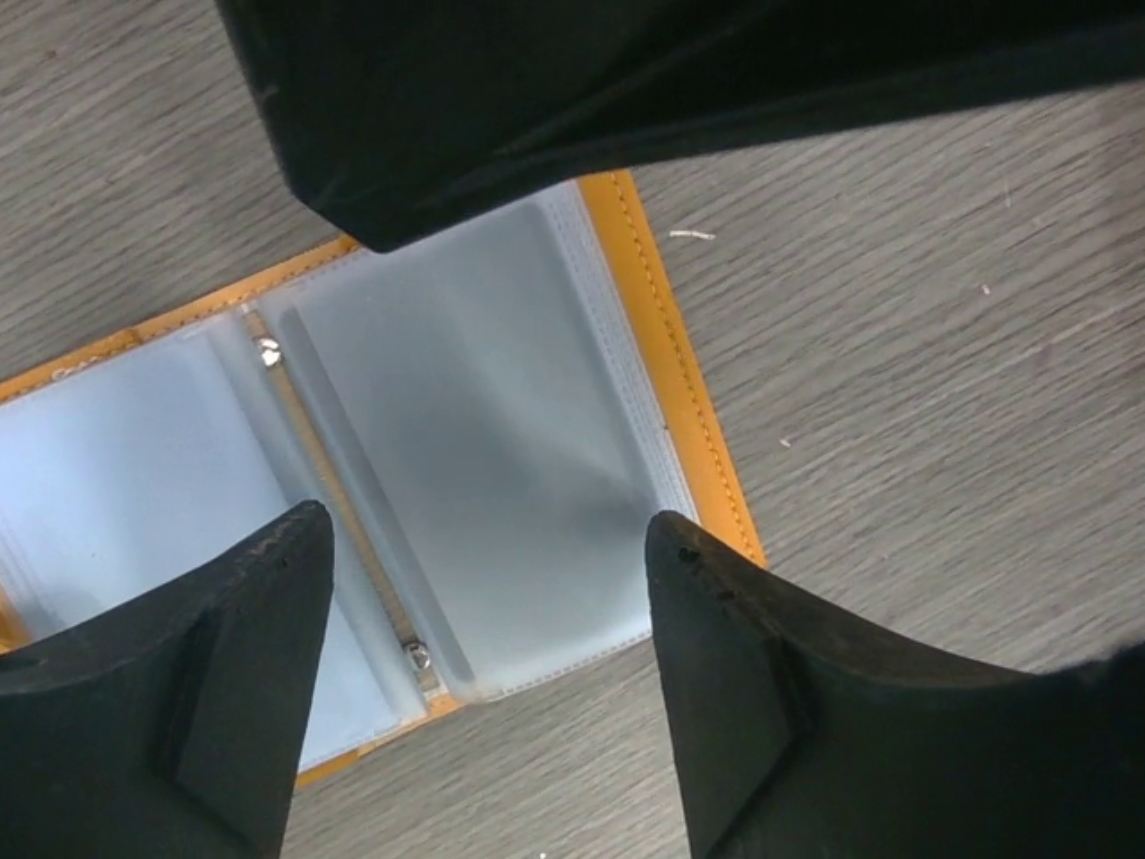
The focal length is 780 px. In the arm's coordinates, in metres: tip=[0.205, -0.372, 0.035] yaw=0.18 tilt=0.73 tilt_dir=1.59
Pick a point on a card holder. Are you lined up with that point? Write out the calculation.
Card holder: pixel (449, 385)
Going straight down, the gripper lands at: (482, 519)
Gap right in the picture ≈ -0.006 m
Gap up in the picture ≈ 0.027 m
Picture right, in the arm's axes = (cos(yaw), sin(yaw)) = (cos(0.18), sin(0.18)) = (0.984, 0.179)
Picture up, in the arm's axes = (-sin(yaw), cos(yaw)) = (-0.179, 0.984)
Move = gap right × picture right + gap up × picture up = -0.006 × (0.984, 0.179) + 0.027 × (-0.179, 0.984) = (-0.011, 0.025) m
New position = tip + move = (0.205, -0.372) + (-0.011, 0.025) = (0.194, -0.347) m
Distance to move = √((-0.011)² + 0.025²) = 0.027 m
Lined up (within 0.02 m)? 0.027 ≥ 0.02, so no
